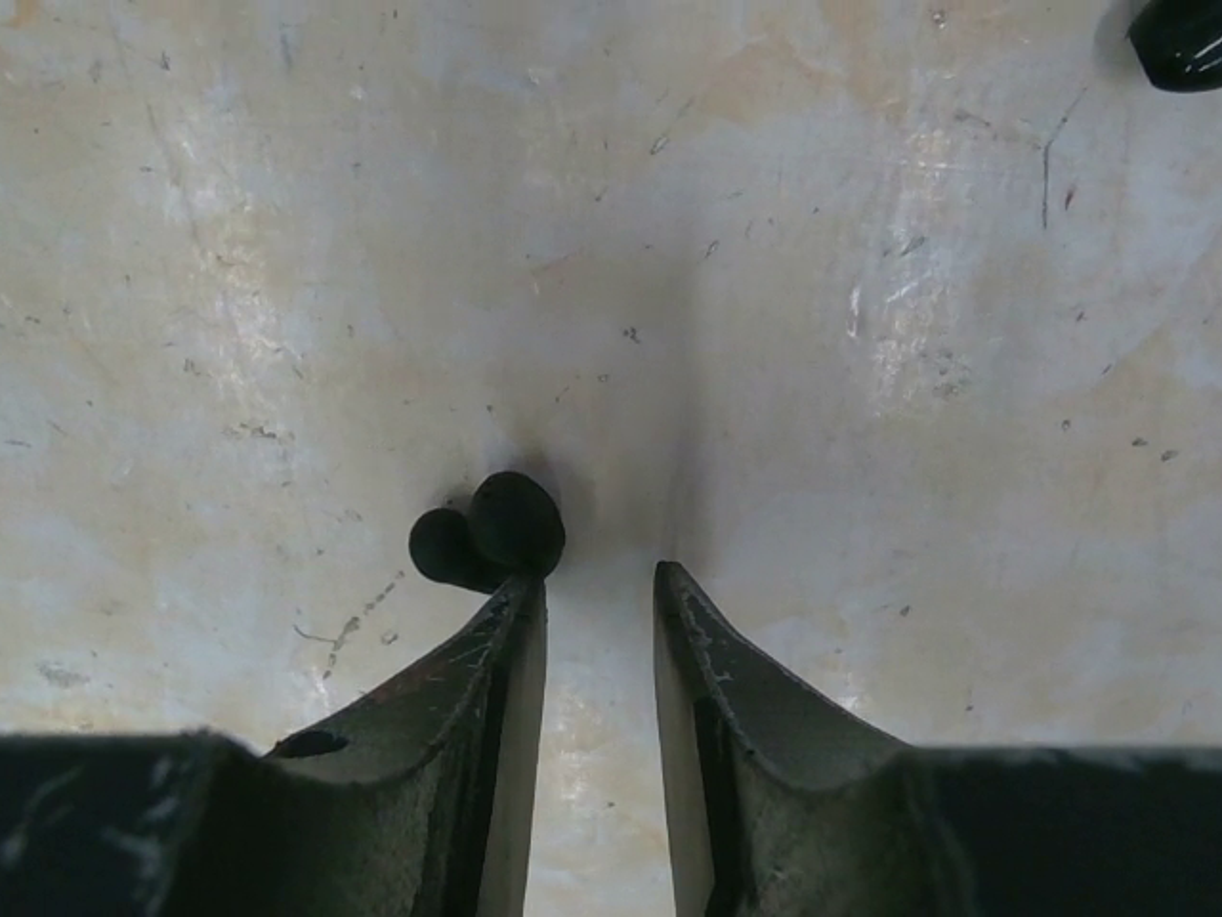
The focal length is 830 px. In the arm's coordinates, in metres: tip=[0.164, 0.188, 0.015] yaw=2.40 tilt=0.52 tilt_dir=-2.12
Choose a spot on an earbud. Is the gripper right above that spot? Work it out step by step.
Earbud: at (1207, 42)
Spot straight below the gripper: (601, 567)
Offset right in the image ~ 0.079 m
Offset up in the image ~ 0.086 m
Image right, in the arm's axes = (cos(yaw), sin(yaw)) = (cos(2.40), sin(2.40)) = (-0.737, 0.675)
Image up, in the arm's axes = (-sin(yaw), cos(yaw)) = (-0.675, -0.737)
Move = offset right * image right + offset up * image up = 0.079 * (-0.737, 0.675) + 0.086 * (-0.675, -0.737) = (-0.116, -0.010) m
Goal = tip + move = (0.164, 0.188) + (-0.116, -0.010) = (0.048, 0.178) m
Distance to move = sqrt((-0.116)**2 + (-0.010)**2) = 0.116 m
Lined up (within 0.02 m)? 0.116 >= 0.02, so no
